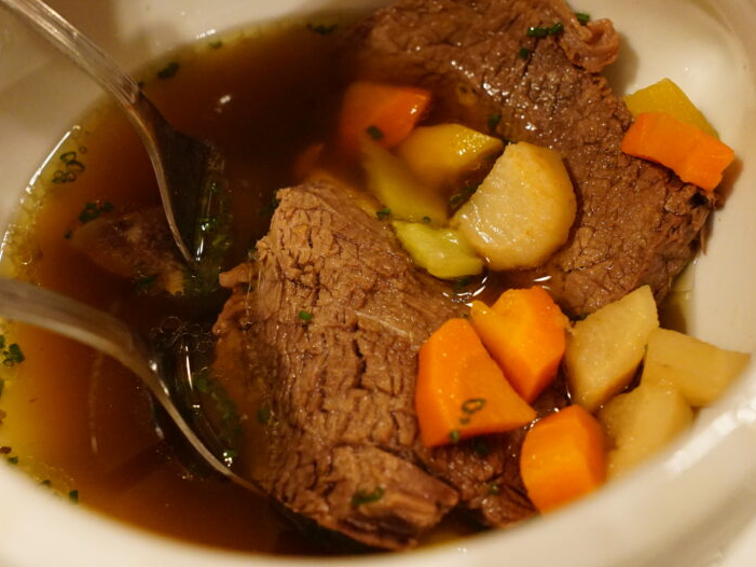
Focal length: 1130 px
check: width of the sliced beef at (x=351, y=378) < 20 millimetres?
No.
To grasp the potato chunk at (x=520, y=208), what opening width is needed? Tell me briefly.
The potato chunk at (x=520, y=208) is roughly 24 millimetres across.
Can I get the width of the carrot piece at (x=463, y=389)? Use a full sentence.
The true width of the carrot piece at (x=463, y=389) is 23 millimetres.
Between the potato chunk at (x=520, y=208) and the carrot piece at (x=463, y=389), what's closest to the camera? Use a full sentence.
Measured from the camera, the closer of the potato chunk at (x=520, y=208) and the carrot piece at (x=463, y=389) is the carrot piece.
